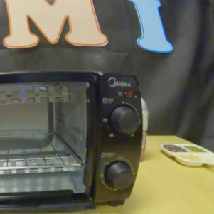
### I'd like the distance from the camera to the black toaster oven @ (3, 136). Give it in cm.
45.2 centimeters.

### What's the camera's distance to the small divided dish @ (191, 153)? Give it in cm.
61.2 centimeters.

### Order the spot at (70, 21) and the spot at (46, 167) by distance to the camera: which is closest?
The spot at (46, 167).

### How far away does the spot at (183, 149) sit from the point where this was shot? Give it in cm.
65.6 centimeters.

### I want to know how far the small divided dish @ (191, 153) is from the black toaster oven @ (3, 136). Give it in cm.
49.0 centimeters.

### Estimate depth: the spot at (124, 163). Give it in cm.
30.2 centimeters.

